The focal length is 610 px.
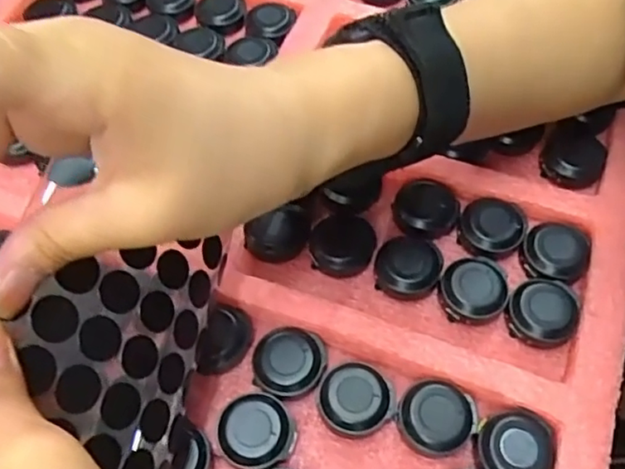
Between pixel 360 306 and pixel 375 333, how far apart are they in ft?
0.08

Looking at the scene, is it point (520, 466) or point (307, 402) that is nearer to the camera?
point (520, 466)

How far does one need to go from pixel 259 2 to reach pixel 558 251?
22.6cm

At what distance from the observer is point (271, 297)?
26.3 centimetres

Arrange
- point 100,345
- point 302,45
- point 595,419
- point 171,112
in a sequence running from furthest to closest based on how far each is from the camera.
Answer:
point 302,45
point 595,419
point 100,345
point 171,112

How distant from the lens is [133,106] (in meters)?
0.14

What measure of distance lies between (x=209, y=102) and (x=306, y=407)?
14.8 centimetres

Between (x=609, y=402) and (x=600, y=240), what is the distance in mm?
75

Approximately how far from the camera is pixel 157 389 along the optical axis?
0.646 feet

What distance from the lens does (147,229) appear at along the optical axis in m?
0.16

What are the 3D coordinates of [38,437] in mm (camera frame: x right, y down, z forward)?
(-57, 43, 127)

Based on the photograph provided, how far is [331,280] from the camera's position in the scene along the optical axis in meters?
0.28

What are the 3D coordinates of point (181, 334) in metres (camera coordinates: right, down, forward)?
(-0.045, 0.035, 0.210)

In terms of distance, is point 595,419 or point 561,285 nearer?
point 595,419

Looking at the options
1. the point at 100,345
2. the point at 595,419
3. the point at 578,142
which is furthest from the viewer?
the point at 578,142

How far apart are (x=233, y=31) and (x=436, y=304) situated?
0.671ft

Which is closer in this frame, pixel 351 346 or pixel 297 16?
pixel 351 346

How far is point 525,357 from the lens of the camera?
0.856ft

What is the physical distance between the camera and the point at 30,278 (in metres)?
0.16

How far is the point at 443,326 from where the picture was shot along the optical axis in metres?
0.27

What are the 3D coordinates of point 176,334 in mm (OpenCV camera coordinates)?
(-47, 34, 207)

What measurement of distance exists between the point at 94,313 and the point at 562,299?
0.19 m

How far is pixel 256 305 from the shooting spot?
0.857 ft
